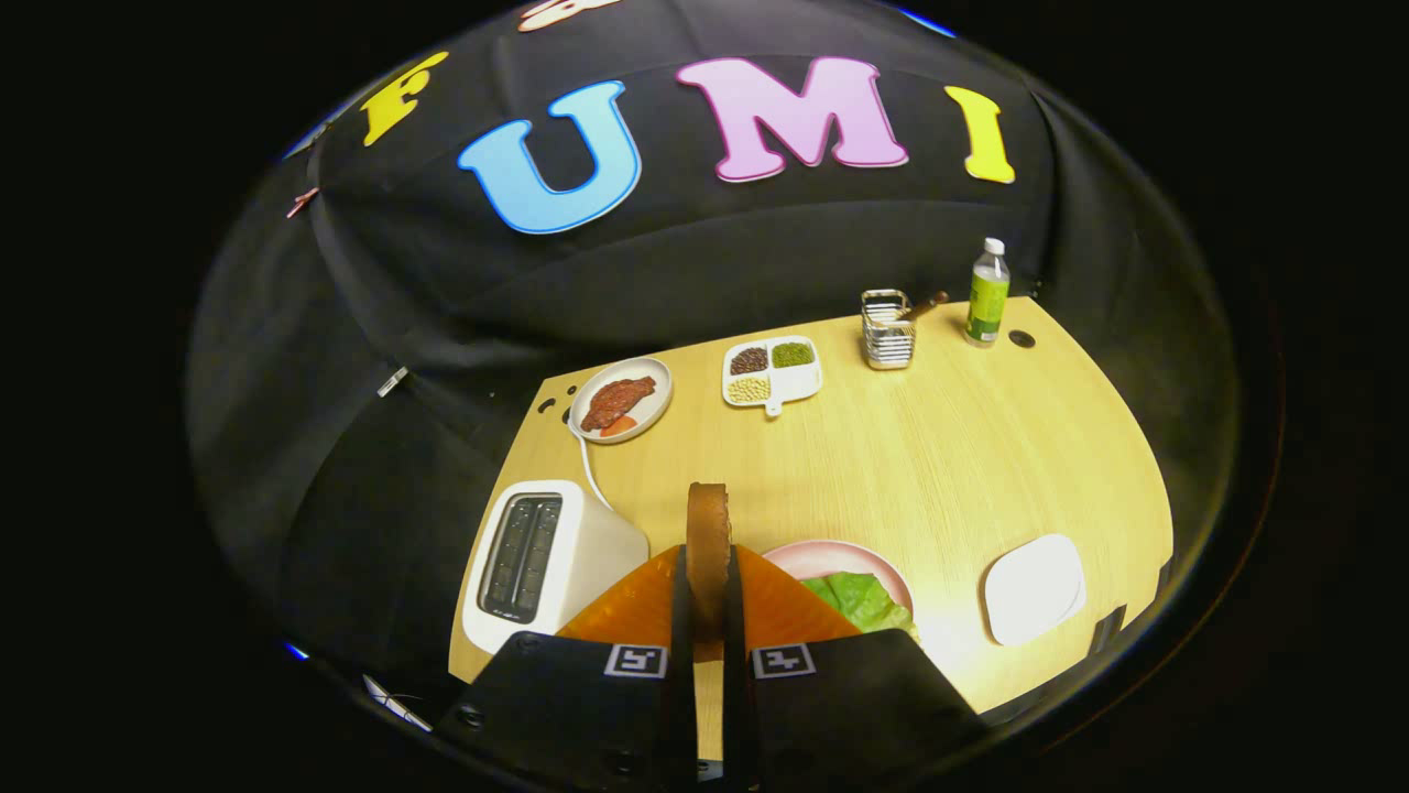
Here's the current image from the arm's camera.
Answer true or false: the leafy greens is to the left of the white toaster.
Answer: False
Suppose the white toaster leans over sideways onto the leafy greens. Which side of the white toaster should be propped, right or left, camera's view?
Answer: Right
